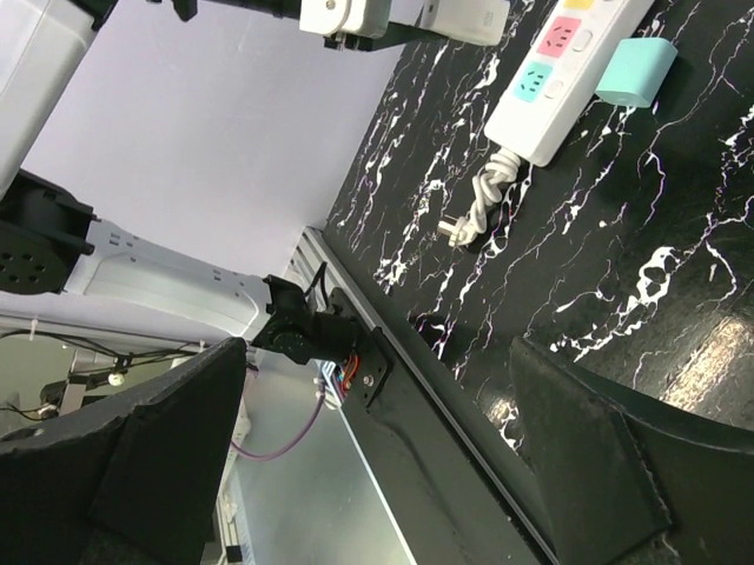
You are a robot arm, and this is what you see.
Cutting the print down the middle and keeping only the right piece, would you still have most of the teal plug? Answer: Yes.
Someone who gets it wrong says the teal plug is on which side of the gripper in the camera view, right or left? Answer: Left.
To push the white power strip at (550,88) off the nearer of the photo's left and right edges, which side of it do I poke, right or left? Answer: Left.
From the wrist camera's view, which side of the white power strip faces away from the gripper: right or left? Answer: Right.
